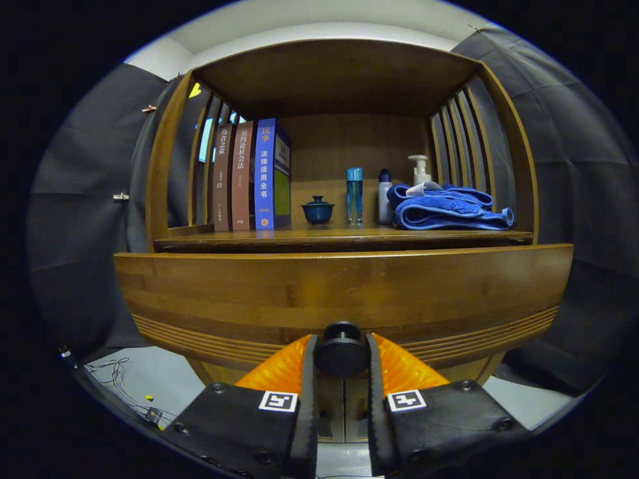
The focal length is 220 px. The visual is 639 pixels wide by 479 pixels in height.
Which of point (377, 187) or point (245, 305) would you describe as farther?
point (377, 187)

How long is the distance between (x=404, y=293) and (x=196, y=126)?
1.270 meters

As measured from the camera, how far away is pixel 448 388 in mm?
53

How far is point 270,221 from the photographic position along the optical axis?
1.370 ft

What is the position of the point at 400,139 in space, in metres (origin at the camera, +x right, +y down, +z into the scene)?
(0.213, -0.321, 0.513)

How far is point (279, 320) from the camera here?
15.5 cm

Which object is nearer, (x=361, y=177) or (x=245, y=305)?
(x=245, y=305)

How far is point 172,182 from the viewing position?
915 mm

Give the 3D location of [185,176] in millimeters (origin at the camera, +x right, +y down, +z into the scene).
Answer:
(-684, -365, 906)

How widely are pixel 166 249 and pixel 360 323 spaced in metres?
0.270

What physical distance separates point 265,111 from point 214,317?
0.578 meters

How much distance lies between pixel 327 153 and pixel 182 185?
80.7cm

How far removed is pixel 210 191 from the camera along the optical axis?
39.3cm

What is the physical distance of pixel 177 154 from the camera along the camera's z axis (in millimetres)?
893

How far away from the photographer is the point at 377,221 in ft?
1.773

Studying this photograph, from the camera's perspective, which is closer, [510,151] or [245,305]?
[245,305]

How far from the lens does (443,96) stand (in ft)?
1.109
